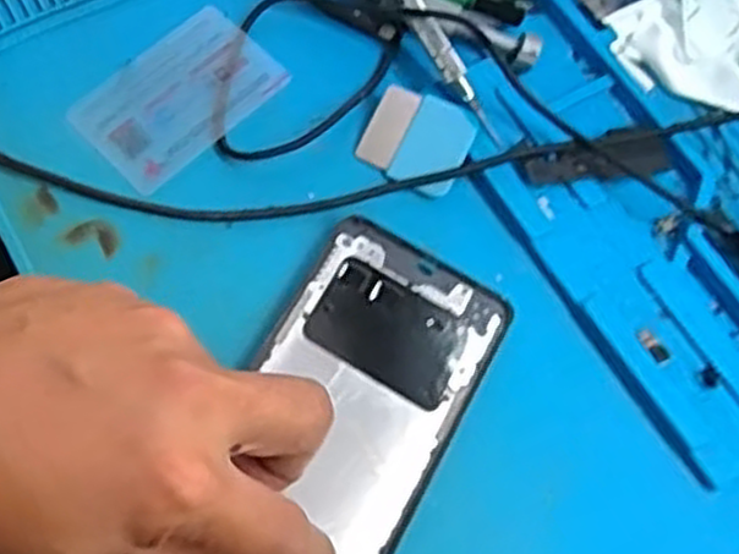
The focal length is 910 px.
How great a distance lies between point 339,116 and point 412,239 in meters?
0.062

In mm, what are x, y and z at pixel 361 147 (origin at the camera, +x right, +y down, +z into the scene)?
(-5, -55, 388)

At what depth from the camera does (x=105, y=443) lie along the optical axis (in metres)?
0.234

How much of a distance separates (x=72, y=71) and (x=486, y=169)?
0.181 metres

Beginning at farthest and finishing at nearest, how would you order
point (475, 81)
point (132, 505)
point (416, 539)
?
point (475, 81) → point (416, 539) → point (132, 505)

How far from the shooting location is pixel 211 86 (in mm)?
383

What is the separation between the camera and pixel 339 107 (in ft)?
1.291

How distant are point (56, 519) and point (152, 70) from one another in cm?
21.5

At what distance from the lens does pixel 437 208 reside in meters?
0.386

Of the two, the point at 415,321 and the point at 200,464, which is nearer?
the point at 200,464

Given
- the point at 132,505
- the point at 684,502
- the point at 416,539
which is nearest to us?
the point at 132,505

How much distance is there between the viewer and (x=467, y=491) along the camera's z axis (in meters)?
0.345

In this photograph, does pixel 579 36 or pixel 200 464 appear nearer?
pixel 200 464

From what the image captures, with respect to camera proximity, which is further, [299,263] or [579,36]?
[579,36]

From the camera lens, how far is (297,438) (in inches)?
11.03

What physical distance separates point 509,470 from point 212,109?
184 mm

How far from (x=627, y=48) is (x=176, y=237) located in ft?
0.750

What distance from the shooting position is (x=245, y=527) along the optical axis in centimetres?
25.1

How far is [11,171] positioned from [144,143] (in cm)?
5.7

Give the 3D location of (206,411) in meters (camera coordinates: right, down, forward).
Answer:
(-0.046, 0.037, 0.250)

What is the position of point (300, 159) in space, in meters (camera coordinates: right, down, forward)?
(-0.030, -0.049, 0.379)

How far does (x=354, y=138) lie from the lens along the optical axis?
389mm

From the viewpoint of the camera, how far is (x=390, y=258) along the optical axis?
1.211ft
